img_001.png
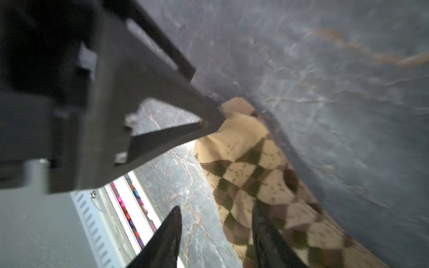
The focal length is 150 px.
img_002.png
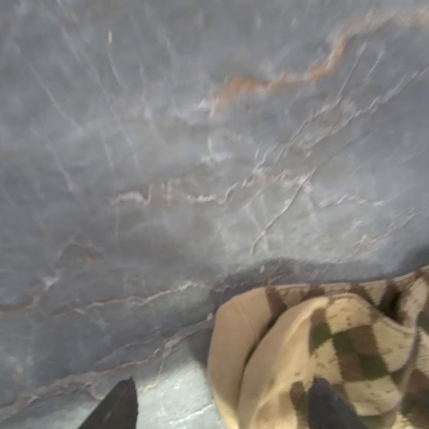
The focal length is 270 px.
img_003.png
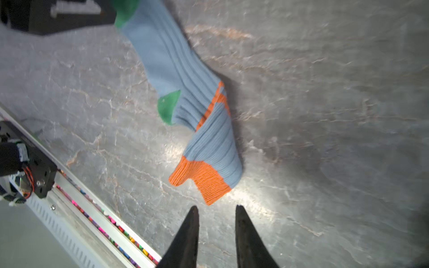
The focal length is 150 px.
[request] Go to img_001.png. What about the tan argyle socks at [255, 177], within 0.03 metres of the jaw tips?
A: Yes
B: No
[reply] B
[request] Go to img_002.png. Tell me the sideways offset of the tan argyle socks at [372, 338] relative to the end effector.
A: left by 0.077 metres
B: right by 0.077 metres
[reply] B
